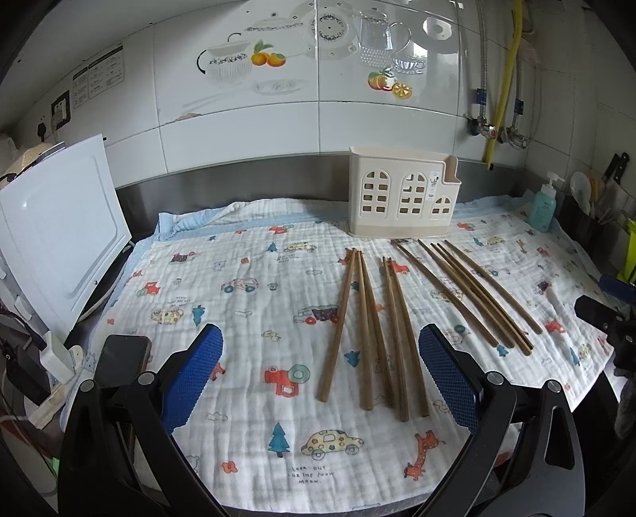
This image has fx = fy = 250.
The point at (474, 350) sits 0.221 m from the camera.
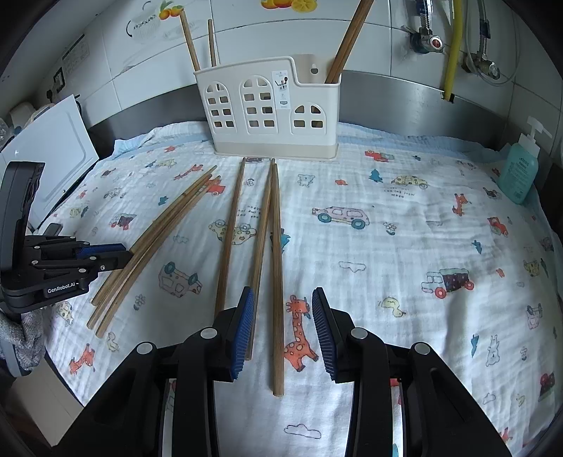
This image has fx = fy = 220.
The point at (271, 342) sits 0.131 m from the camera.
